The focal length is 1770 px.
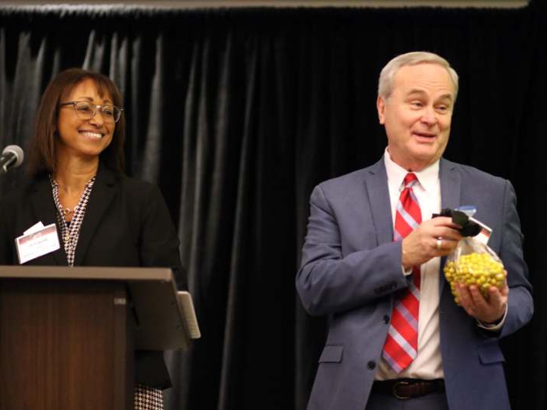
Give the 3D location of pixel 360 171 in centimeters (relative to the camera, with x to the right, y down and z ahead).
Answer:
(27, -10, 540)

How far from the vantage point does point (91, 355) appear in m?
4.50

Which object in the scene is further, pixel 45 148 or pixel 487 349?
pixel 45 148

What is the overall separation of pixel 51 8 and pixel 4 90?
524 millimetres

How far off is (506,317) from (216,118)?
486 centimetres

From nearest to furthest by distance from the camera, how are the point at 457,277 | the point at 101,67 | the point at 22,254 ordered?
the point at 457,277
the point at 22,254
the point at 101,67

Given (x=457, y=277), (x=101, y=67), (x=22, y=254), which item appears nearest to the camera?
(x=457, y=277)

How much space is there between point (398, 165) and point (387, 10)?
4.01 metres

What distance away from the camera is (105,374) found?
450 centimetres

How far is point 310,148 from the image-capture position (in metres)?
9.18

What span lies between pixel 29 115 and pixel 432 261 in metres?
5.04

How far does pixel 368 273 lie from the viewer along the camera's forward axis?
4.78 meters

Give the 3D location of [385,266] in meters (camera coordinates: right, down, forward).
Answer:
(0.30, 0.17, 4.74)

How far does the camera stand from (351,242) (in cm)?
508

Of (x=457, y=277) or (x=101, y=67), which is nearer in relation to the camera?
(x=457, y=277)

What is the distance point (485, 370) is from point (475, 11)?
15.0 feet

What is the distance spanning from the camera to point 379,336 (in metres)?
4.76

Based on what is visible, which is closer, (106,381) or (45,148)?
(106,381)

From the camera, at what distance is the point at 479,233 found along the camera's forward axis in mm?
4639

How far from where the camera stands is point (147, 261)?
5.58 m

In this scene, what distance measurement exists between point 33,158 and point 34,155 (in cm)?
1

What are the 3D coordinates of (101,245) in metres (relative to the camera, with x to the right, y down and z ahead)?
(-0.53, 0.13, 5.46)

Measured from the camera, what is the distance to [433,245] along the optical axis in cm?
457
